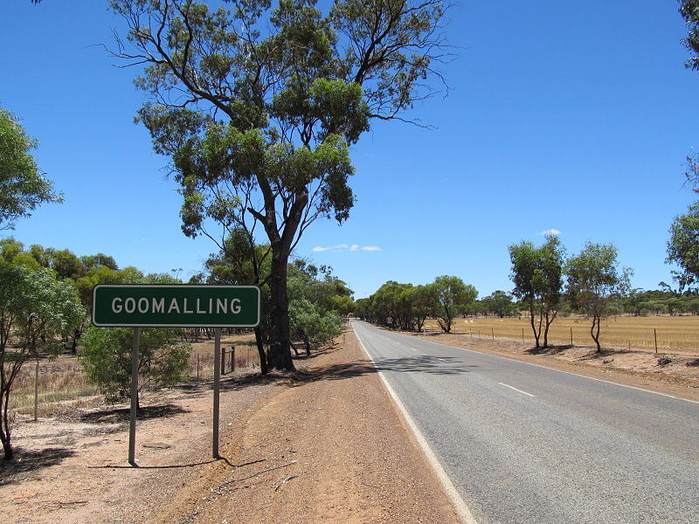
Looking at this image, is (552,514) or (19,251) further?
(19,251)

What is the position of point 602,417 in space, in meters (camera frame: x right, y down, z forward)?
(4.72, 2.91, 8.88)

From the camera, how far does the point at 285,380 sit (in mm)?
17906

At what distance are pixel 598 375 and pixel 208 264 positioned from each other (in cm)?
3004

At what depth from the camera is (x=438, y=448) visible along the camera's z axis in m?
6.84

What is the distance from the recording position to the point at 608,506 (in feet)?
15.2

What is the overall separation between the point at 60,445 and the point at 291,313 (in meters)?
25.0

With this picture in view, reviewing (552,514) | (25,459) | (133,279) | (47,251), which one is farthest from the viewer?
(47,251)

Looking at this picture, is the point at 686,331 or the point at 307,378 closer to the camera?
the point at 307,378

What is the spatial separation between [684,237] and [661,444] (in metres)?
15.8

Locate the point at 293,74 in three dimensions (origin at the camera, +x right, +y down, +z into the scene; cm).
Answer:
(-258, -858, 2178)

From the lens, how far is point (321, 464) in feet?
20.5

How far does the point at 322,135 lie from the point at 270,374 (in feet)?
34.0

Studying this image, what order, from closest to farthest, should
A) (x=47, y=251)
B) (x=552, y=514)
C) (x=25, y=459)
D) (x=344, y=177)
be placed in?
(x=552, y=514)
(x=25, y=459)
(x=344, y=177)
(x=47, y=251)

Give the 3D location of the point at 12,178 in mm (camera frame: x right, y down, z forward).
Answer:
(-5105, -1265, 7215)

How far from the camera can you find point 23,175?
7.23 metres

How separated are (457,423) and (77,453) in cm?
634

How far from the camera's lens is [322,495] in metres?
5.07

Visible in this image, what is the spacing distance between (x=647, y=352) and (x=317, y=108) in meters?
19.4

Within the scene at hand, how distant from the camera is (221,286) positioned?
263 inches

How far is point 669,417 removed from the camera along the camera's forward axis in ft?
29.5

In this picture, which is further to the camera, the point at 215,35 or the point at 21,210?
the point at 215,35

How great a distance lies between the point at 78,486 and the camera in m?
5.82
